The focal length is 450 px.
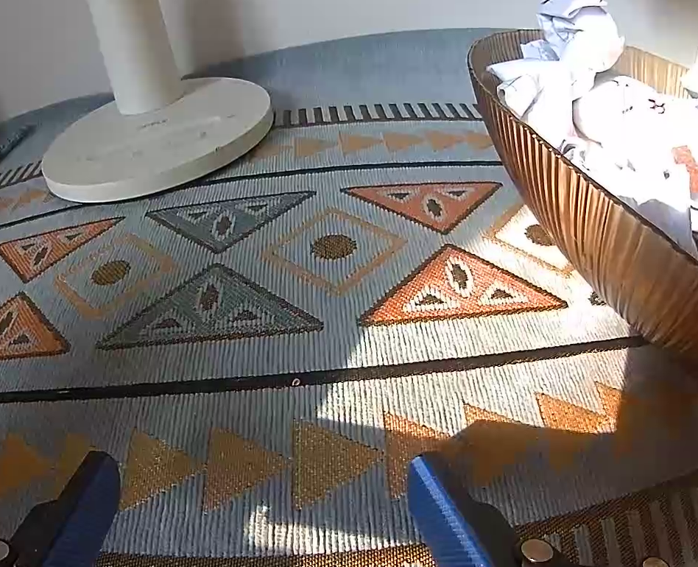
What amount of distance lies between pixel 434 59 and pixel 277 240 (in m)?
0.241

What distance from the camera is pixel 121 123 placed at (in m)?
0.271

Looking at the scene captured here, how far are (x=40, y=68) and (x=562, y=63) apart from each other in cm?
39.7

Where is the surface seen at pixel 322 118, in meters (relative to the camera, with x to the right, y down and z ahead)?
(-0.014, -0.111, 0.290)

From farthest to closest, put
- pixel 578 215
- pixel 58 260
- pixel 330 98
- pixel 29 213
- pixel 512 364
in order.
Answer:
pixel 330 98 → pixel 29 213 → pixel 58 260 → pixel 512 364 → pixel 578 215

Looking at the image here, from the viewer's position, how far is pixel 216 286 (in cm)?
17.9

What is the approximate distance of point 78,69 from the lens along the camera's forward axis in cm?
31.6

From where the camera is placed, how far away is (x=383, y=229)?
0.204 m

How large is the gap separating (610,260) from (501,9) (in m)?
0.329

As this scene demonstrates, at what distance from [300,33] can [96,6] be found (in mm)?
167

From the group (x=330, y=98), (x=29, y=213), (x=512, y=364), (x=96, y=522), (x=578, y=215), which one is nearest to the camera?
(x=96, y=522)

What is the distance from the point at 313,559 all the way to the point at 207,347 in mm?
84

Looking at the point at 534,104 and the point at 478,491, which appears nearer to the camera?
the point at 478,491

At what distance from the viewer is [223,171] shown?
24.3cm

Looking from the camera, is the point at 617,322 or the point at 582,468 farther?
the point at 617,322

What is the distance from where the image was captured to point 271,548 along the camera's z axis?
106 mm

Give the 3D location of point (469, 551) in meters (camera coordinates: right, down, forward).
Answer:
(0.025, 0.048, 0.073)

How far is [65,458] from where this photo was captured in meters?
0.121

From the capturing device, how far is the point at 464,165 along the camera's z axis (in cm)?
24.8

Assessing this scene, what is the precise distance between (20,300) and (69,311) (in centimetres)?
3.6

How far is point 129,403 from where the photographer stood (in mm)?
137

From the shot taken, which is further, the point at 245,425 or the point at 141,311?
the point at 141,311

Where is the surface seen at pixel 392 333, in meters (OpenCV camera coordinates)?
(0.016, 0.018, 0.161)
